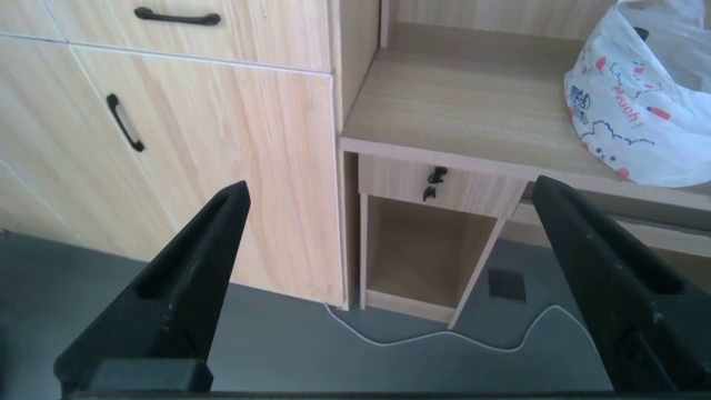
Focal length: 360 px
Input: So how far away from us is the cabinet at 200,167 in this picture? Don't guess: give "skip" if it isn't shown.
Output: 70.4 cm
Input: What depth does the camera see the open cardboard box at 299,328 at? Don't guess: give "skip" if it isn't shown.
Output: skip
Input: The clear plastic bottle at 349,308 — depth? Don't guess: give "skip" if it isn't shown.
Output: skip
